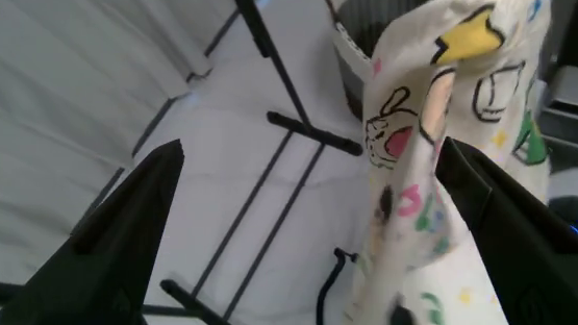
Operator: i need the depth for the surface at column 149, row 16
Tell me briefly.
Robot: The camera is separated from the surface at column 149, row 16 by 127.2 centimetres.
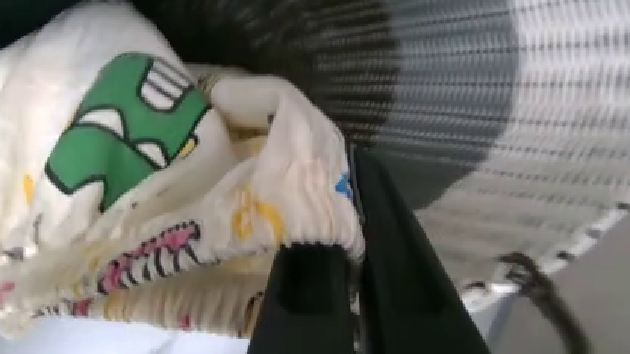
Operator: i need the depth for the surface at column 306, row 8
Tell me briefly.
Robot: The camera is separated from the surface at column 306, row 8 by 60.8 centimetres.
